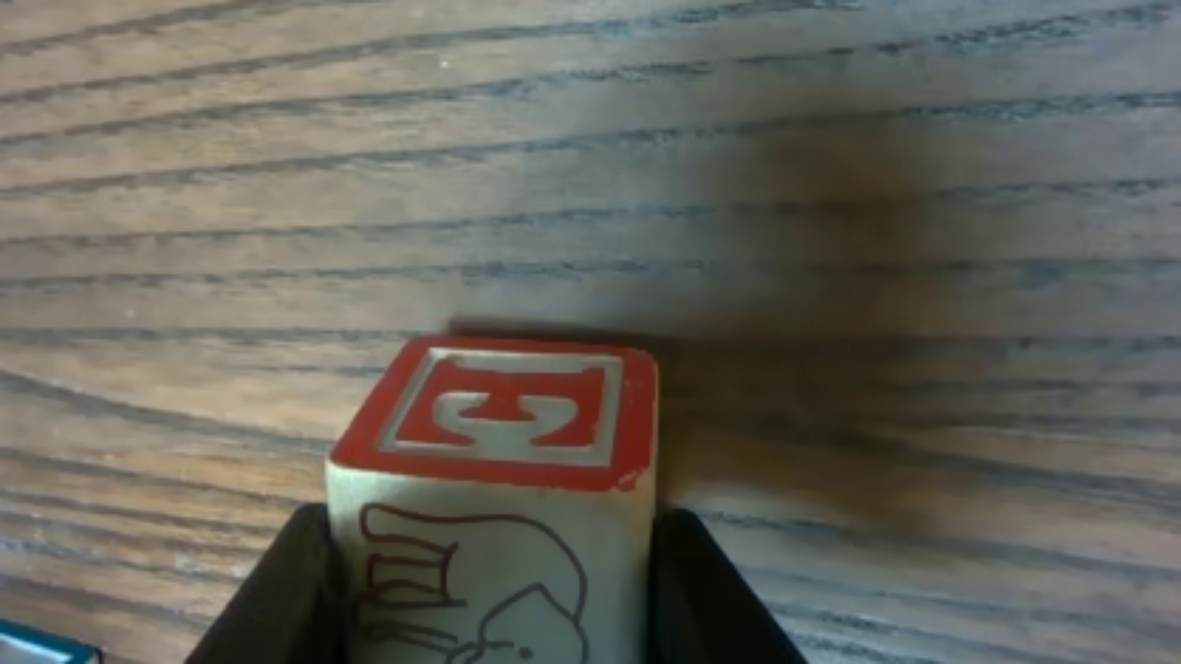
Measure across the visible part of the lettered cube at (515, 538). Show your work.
Actual size ≈ 2.8 cm
Edges: (335, 534), (649, 541)
Size in pixels = √((649 − 335)² + (541 − 534)²) = 314 px
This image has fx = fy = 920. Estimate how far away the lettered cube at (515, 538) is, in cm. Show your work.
Depth = focal length × actual size ÷ size in pixels = 920 × 2.8 ÷ 314 = 8.2 cm
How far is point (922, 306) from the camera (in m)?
0.102
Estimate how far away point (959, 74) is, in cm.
9.9
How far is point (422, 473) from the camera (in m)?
0.081
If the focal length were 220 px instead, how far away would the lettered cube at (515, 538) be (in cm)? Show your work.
Depth = focal length × actual size ÷ size in pixels = 220 × 2.8 ÷ 314 = 2.0 cm
